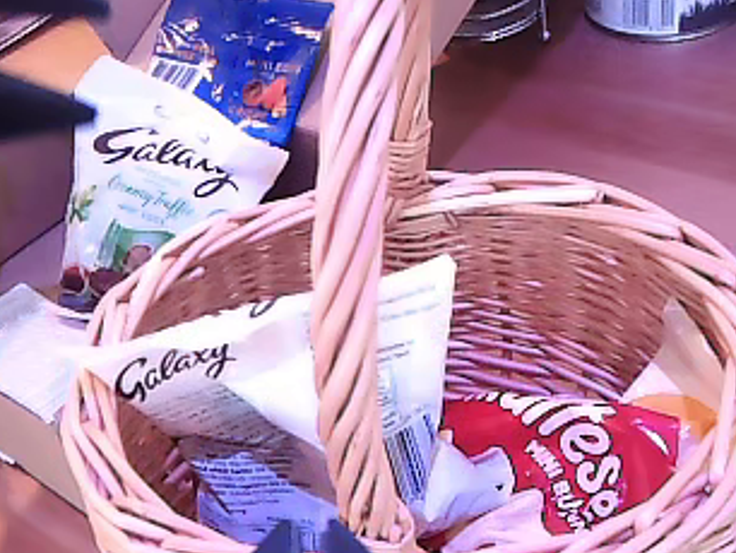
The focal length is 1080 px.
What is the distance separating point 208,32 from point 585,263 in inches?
10.79

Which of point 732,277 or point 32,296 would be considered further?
point 32,296

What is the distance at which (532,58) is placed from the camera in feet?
2.143

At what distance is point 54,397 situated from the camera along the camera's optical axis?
0.483 metres

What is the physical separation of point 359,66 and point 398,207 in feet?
0.575

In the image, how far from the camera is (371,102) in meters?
0.204

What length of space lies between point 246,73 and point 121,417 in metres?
0.261

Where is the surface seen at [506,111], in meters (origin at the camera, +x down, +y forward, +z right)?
(-0.091, 0.616, 0.076)

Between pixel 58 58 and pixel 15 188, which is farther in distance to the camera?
pixel 58 58

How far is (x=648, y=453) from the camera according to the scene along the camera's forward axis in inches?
13.28

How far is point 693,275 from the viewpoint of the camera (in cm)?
33.1

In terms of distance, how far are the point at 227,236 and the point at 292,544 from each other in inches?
10.08

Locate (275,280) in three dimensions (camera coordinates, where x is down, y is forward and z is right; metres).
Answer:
(0.001, 0.395, -0.034)

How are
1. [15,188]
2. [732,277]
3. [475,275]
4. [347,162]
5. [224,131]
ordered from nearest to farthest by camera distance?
[347,162], [732,277], [475,275], [224,131], [15,188]

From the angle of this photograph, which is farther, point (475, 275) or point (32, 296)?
point (32, 296)

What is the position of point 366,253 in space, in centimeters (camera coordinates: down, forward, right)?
(-0.4, 20.5, 0.0)

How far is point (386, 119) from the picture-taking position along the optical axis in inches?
8.10

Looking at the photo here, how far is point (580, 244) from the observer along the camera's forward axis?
37.1cm

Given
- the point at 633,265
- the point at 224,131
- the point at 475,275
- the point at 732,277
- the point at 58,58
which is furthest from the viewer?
the point at 58,58

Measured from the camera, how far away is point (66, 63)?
74.5 cm

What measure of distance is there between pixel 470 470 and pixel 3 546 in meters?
0.204

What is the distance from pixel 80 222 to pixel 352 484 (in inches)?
12.21

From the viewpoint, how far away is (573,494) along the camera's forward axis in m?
0.344
